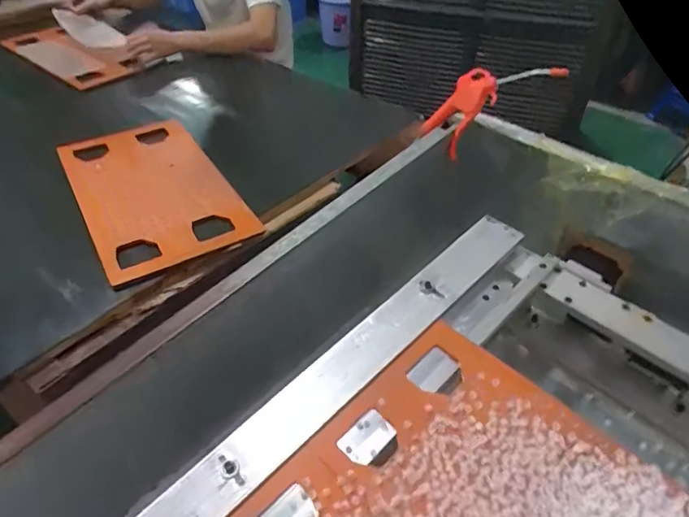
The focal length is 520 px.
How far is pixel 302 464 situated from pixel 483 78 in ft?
1.88

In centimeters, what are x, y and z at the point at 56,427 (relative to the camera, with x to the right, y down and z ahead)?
(-30.3, 17.8, 54.9)

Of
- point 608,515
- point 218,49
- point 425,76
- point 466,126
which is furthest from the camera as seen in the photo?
point 425,76

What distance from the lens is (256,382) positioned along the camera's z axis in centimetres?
83.7

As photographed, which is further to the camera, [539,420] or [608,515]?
[539,420]

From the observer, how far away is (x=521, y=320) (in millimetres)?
830

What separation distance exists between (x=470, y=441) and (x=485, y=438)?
0.02 metres

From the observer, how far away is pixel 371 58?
7.130ft

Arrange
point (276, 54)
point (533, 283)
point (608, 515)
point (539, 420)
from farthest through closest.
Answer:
point (276, 54) > point (533, 283) > point (539, 420) > point (608, 515)

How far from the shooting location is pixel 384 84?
92.48 inches

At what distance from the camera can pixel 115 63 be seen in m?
1.16

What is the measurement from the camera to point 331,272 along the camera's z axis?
30.93 inches

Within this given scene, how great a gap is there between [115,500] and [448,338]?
474 mm

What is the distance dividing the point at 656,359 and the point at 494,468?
0.977 feet

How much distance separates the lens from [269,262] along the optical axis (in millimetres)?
654

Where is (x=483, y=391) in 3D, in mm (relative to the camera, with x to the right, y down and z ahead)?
(161, 154, 605)

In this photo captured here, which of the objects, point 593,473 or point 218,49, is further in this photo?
point 218,49

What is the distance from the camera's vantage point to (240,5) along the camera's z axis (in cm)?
125.3

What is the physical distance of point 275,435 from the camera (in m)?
0.59

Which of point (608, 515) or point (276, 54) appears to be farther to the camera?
point (276, 54)

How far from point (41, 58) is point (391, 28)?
1.41 metres

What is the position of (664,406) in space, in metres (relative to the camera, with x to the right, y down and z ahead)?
(0.437, 0.202, 0.713)

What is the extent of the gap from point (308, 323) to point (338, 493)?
32.3cm
